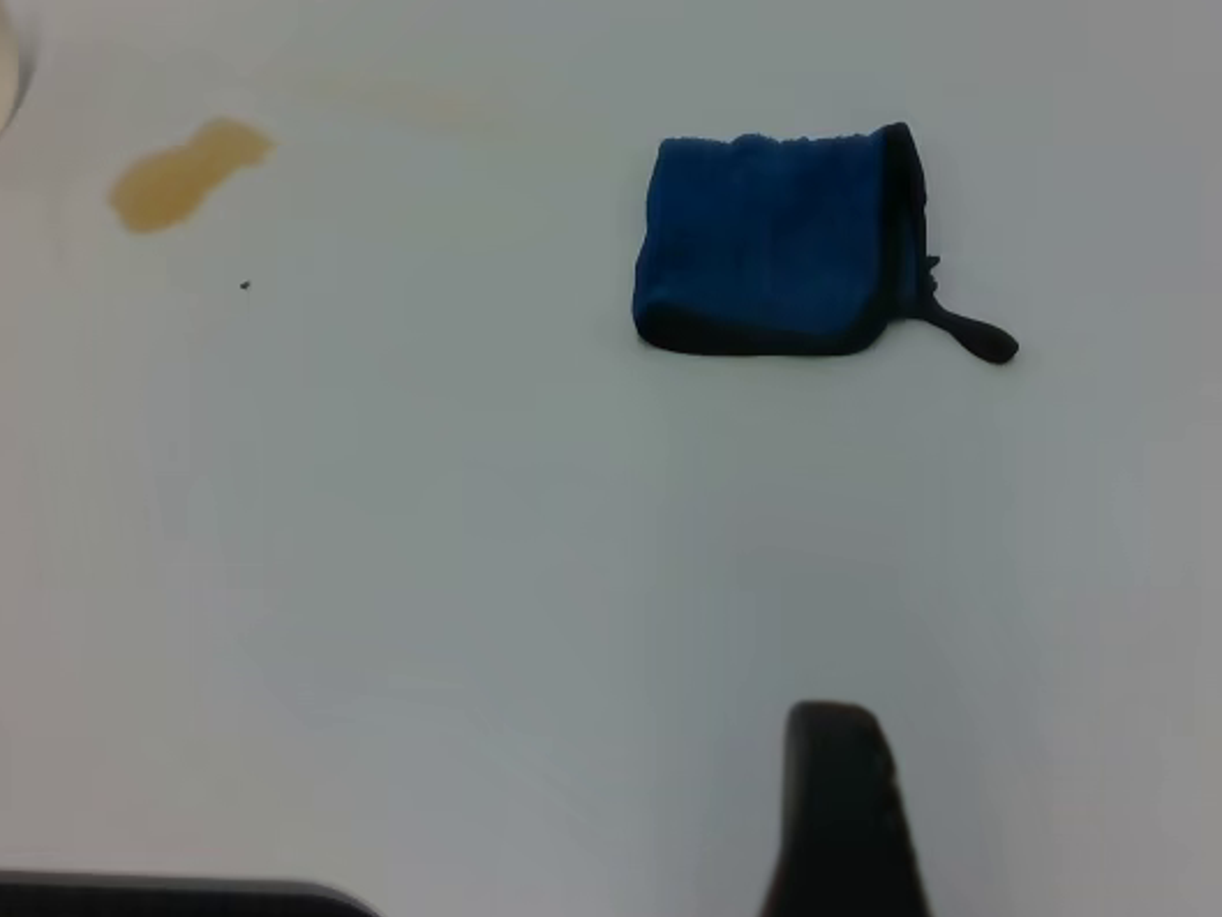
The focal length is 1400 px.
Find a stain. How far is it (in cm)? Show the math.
Position in the image: (188, 174)
Edges: (118, 218), (254, 127)
Size in the image = √((254 - 118)² + (218 - 127)²) = 164 px
Real size ≈ 7.4 cm
Distance = focal length · real size / size in the image = 1400 · 7.4 / 164 = 63.2 cm
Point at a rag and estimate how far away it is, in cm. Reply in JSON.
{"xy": [772, 243], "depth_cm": 58.6}
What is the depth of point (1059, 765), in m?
0.475
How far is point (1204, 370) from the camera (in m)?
0.558
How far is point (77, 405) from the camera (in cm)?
56.7
